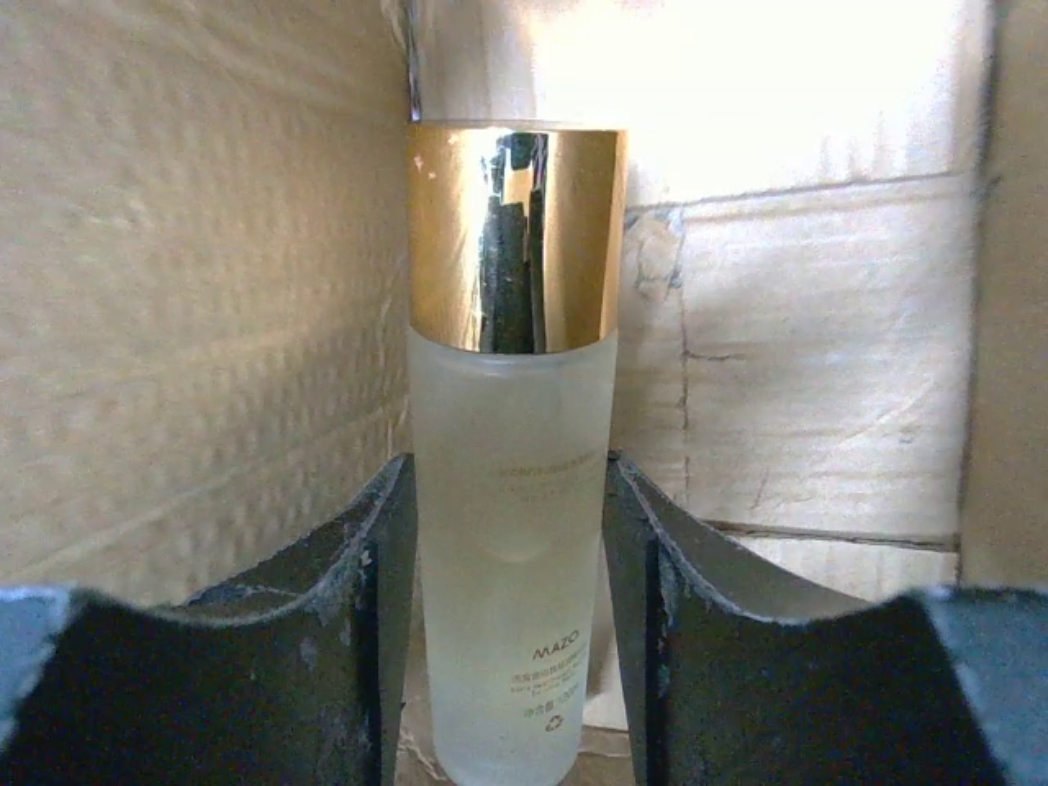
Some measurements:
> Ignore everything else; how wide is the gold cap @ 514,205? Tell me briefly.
Measured across, the gold cap @ 514,205 comes to 0.040 meters.
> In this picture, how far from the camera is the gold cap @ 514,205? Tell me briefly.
In this image, the depth of the gold cap @ 514,205 is roughly 0.106 meters.
